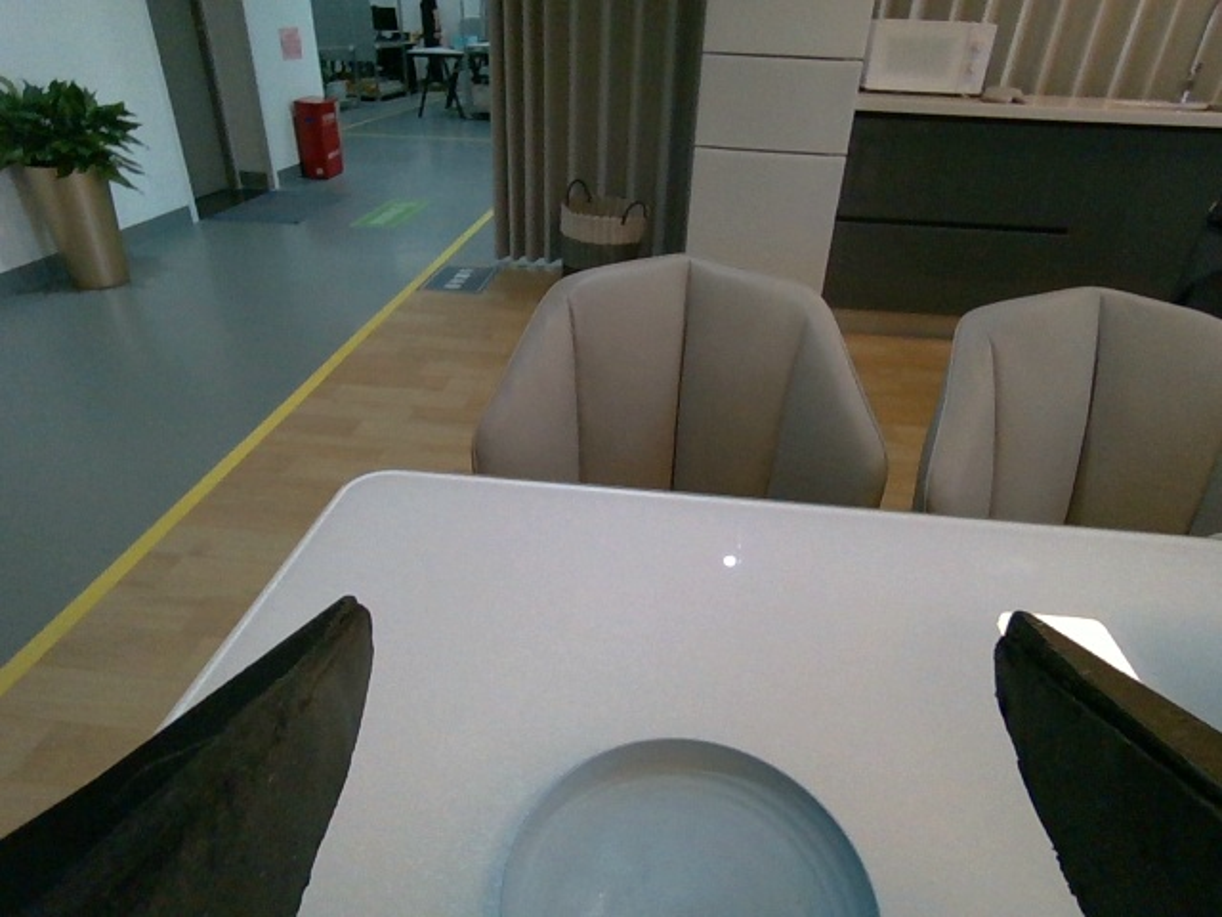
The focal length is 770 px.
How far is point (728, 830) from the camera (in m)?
0.453
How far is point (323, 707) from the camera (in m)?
0.085
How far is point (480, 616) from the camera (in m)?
0.632
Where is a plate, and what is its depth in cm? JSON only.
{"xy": [678, 837], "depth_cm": 44.9}
